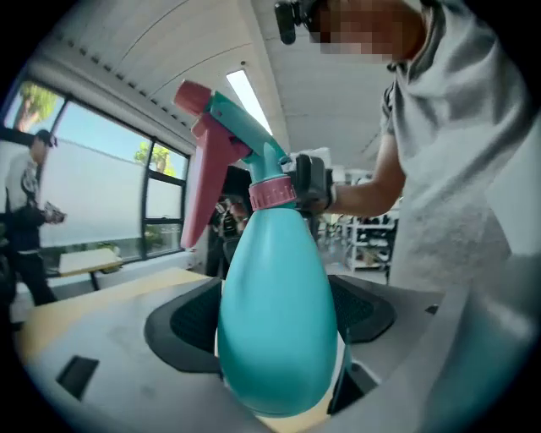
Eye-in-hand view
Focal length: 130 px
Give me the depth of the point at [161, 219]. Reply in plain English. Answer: It's 2.03 metres away.
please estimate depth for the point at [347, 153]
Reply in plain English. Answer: The depth is 2.90 metres.
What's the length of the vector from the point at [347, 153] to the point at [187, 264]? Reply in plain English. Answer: Looks like 4.66 metres.
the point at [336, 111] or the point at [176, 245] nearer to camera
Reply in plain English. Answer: The nearer one is the point at [336, 111].
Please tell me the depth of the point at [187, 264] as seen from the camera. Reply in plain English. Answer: 2.29 metres from the camera.
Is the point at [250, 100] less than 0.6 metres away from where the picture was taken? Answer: no
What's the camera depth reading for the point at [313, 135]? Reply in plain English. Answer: Somewhere near 2.37 metres.
